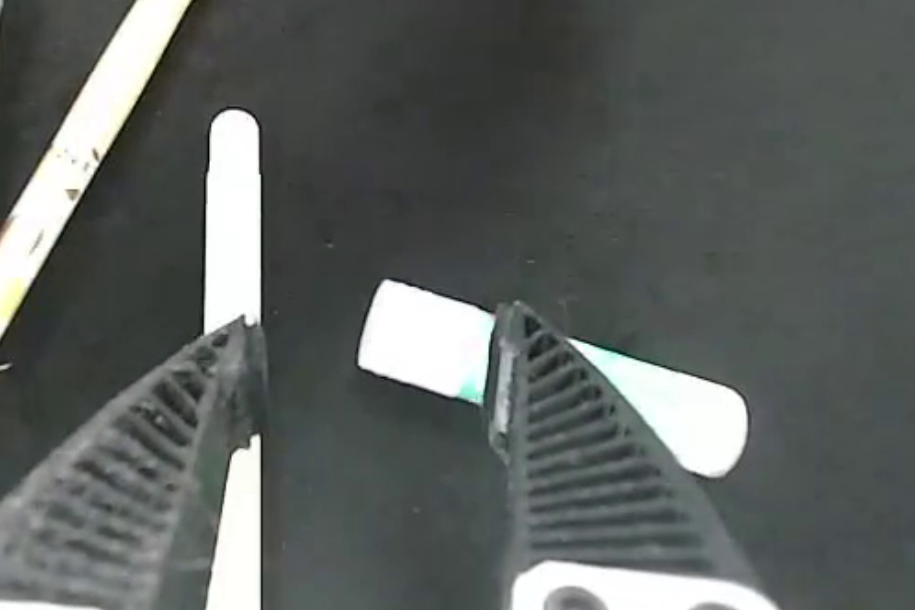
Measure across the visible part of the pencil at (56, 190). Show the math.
Real span ≈ 1.1 cm
Endpoints: (32, 177), (78, 203)
Span in pixels = √((78 - 32)² + (203 - 177)²) = 53 px
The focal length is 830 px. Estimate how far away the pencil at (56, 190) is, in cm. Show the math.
Depth = focal length × real span / span in pixels = 830 × 1.1 / 53 = 17.2 cm
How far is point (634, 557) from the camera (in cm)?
8.6
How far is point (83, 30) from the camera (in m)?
0.207
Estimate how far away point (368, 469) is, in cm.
18.5
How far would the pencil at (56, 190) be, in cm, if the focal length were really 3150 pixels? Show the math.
Depth = focal length × real span / span in pixels = 3150 × 1.1 / 53 = 65.4 cm
